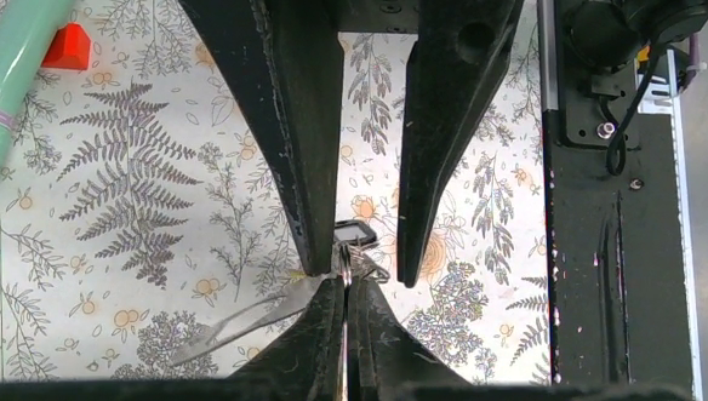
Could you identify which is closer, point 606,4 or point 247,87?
point 247,87

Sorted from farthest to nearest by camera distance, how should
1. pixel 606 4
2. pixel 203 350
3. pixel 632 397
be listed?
pixel 606 4 → pixel 203 350 → pixel 632 397

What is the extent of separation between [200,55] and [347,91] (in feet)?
0.39

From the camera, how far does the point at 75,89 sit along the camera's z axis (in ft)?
1.30

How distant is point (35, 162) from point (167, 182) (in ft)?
0.31

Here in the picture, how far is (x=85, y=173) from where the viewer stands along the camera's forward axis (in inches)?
15.14

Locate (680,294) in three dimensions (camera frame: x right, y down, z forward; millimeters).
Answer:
(275, 80, 428)

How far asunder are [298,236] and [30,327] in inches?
12.01

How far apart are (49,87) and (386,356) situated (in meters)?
0.40

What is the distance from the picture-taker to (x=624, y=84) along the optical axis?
17.84 inches

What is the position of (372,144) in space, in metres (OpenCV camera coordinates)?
(0.015, -0.044, 0.422)

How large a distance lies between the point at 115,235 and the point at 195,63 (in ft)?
0.48

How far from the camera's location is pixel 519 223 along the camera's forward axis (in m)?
0.42

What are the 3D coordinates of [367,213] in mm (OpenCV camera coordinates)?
(11, 11, 409)

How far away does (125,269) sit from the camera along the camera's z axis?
374 millimetres

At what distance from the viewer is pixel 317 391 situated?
0.07 metres

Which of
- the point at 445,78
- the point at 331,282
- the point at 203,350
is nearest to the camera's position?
the point at 445,78

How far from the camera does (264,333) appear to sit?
37.8 centimetres

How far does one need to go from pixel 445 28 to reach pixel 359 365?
0.07 meters

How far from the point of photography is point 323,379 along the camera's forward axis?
0.250ft

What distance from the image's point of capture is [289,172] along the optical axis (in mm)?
134

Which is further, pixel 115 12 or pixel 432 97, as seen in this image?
pixel 115 12

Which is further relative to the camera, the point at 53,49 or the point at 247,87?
the point at 53,49
